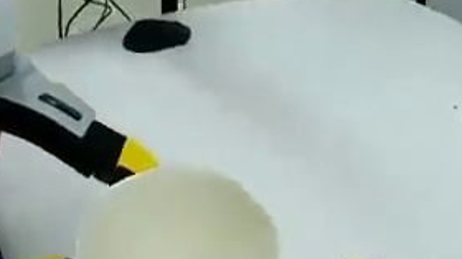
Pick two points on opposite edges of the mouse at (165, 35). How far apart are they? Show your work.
Real span ≈ 9.8 cm
Opposite edges: (126, 35), (190, 35)
Apparent span = 190 - 126 = 64 px
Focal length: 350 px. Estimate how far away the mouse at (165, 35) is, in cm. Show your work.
Depth = focal length * real span / apparent span = 350 * 9.8 / 64 = 53.6 cm
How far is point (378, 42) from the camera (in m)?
0.601
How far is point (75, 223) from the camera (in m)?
0.247
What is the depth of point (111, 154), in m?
0.190
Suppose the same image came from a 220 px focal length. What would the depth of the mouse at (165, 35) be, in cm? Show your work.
Depth = focal length * real span / apparent span = 220 * 9.8 / 64 = 33.7 cm
